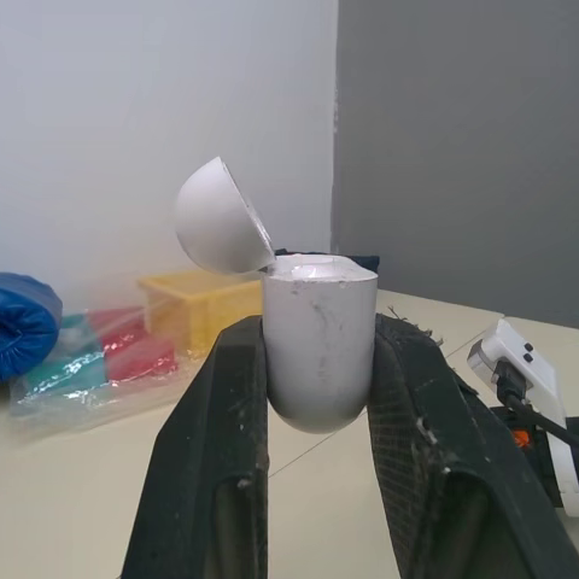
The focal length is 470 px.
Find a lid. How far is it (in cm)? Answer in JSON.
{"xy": [221, 232], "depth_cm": 8.2}
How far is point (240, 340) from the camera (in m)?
0.084
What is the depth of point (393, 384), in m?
0.073
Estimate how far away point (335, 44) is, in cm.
91.5
